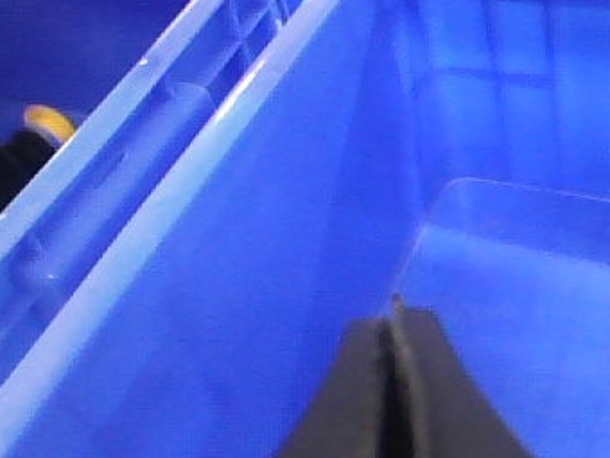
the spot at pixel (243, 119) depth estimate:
30.7 centimetres
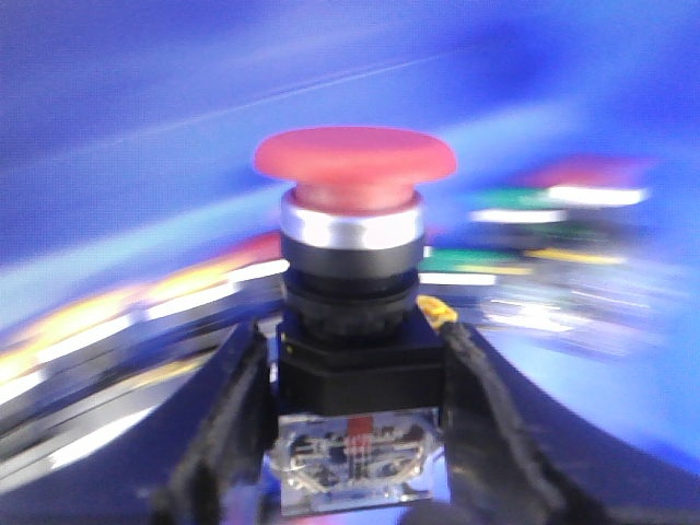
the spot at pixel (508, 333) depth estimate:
29.8 centimetres
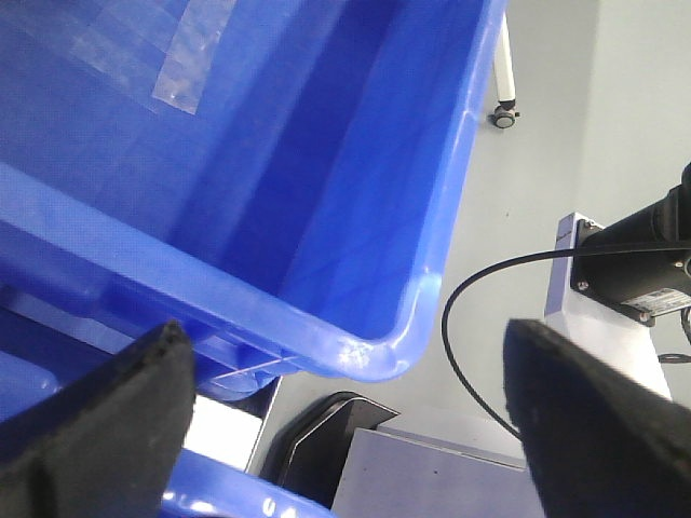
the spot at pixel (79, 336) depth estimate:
26.5 centimetres
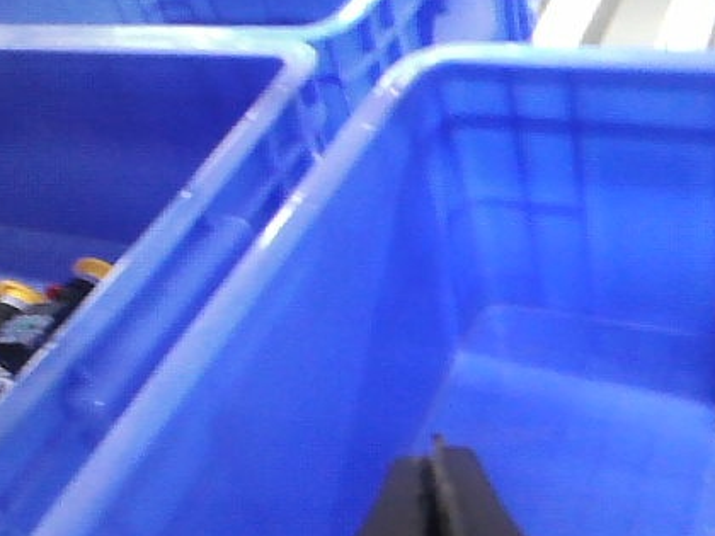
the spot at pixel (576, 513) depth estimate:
35.5 centimetres
